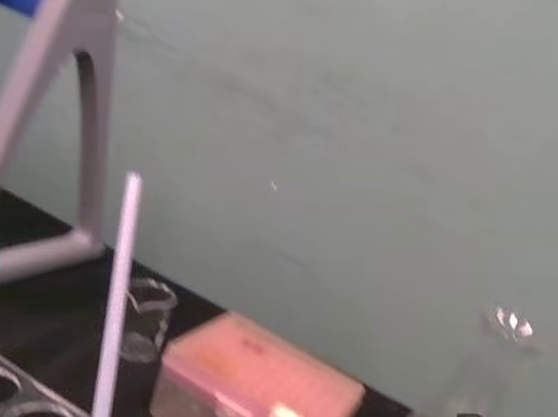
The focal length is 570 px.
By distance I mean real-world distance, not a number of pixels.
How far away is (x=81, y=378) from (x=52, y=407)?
132 mm

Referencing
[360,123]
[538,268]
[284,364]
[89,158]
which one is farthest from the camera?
[360,123]

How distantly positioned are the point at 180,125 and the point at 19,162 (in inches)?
12.91

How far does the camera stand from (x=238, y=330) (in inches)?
16.07

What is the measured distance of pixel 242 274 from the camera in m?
0.836

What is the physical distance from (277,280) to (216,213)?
0.133 m

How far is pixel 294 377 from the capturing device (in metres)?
0.379

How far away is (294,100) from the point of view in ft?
2.508

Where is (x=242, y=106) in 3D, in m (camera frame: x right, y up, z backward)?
(-0.049, 0.140, -0.798)

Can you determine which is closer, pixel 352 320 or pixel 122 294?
pixel 122 294

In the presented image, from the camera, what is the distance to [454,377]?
0.340m

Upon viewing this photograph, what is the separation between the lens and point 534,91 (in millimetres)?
640

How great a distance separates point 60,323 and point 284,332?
427mm

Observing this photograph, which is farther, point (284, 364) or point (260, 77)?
point (260, 77)

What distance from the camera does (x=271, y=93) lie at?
30.59 inches

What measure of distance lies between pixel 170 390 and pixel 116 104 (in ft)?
2.024

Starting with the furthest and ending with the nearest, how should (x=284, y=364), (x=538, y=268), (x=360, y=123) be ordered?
(x=360, y=123) > (x=538, y=268) > (x=284, y=364)

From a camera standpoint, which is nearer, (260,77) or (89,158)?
(89,158)

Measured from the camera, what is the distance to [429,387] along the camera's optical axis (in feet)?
2.422

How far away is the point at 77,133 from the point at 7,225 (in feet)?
1.240

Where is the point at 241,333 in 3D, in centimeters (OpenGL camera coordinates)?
(-2.7, -9.0, -40.6)

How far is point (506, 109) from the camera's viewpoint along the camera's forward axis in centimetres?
65.4

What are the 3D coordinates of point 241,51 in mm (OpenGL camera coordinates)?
(-50, 213, -787)
